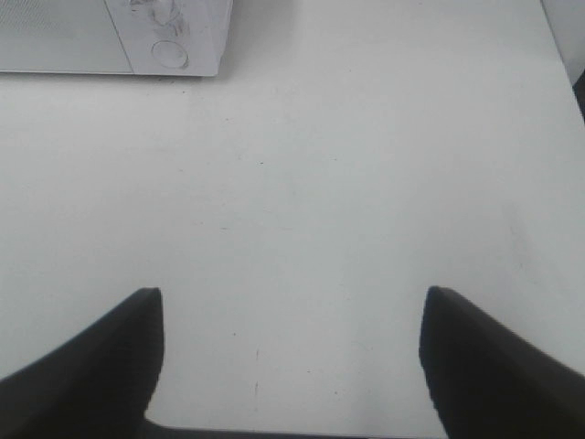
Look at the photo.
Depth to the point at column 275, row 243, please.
41.8 cm.
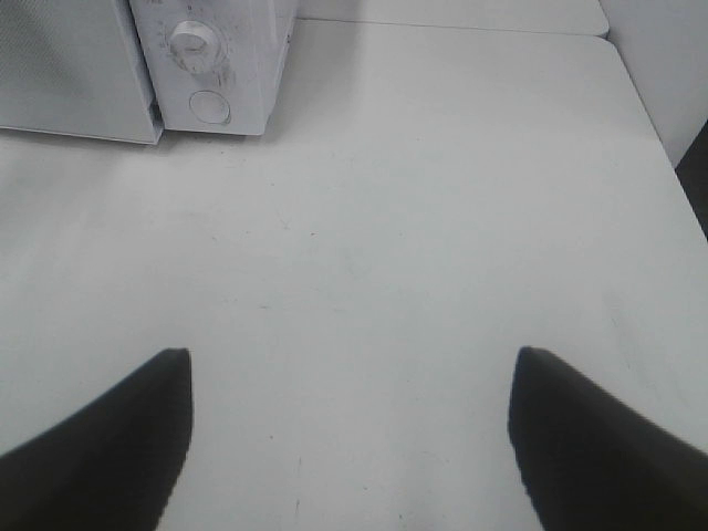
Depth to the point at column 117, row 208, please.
47.5 cm.
